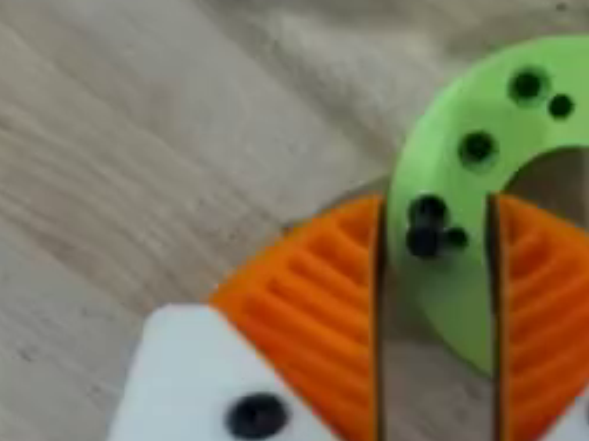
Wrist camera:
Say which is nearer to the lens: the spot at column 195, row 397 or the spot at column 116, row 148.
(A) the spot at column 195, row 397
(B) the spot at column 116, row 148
A
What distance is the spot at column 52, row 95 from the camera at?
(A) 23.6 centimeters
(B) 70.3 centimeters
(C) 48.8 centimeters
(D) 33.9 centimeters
A
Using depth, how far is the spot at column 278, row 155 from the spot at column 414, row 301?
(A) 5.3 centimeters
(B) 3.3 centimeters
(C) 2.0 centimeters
A
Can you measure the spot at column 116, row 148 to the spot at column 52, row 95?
2.2 centimeters
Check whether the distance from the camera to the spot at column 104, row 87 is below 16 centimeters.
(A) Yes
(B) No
B
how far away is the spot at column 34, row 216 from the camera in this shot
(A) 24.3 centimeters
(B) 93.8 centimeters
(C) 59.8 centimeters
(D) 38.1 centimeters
A
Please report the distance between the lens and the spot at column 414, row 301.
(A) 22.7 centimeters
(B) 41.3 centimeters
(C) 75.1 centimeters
A
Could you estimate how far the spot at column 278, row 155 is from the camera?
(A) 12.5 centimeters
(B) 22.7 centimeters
B
